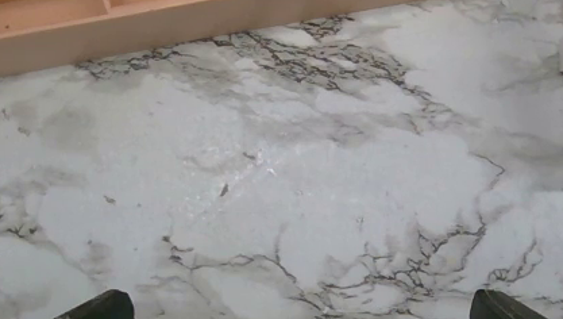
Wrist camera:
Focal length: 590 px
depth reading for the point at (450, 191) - 0.260 meters
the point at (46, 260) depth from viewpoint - 0.286 meters
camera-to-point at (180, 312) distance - 0.273 meters
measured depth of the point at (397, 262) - 0.260 meters
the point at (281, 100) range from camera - 0.277 meters
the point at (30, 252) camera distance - 0.287 meters
